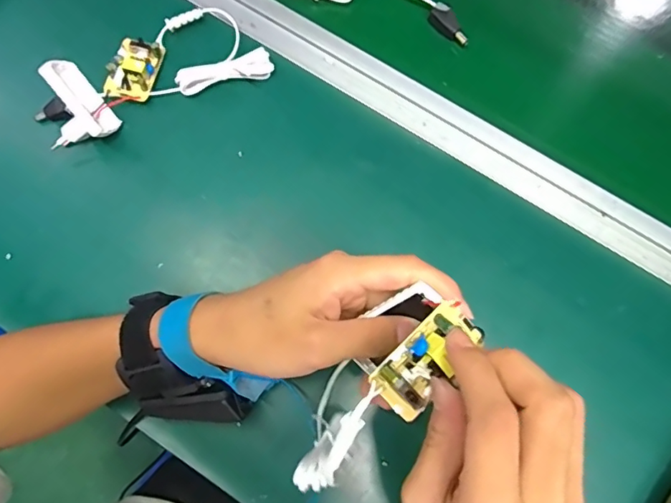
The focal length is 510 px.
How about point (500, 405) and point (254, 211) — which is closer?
point (500, 405)

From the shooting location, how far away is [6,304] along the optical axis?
0.391 meters

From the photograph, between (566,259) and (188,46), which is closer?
(566,259)

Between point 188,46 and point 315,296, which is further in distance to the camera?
point 188,46

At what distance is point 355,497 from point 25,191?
0.343 meters

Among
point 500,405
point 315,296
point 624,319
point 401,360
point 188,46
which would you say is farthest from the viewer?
point 188,46

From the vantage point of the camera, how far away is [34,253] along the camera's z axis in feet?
1.294

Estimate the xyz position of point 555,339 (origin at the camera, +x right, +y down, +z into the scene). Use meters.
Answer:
(0.162, 0.065, 0.375)

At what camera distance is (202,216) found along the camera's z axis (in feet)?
1.304

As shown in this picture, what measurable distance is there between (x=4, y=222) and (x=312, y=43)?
286 millimetres

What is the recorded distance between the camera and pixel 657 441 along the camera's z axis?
35.9 centimetres

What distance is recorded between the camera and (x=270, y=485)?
35.5 cm

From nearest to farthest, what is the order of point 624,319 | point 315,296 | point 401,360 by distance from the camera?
point 401,360, point 315,296, point 624,319

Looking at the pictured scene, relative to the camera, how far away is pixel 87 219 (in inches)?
15.76

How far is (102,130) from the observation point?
383 millimetres

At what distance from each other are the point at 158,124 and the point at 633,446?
43.1cm

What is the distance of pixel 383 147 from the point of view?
0.400 meters

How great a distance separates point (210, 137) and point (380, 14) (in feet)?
0.635

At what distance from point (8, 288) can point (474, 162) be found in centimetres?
37.3

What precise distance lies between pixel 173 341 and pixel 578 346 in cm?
28.3

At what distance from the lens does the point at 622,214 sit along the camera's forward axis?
1.277 ft

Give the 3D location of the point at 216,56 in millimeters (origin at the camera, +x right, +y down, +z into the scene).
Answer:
(-96, -159, 415)

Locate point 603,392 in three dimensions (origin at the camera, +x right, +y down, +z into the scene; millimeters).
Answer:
(194, 102, 368)
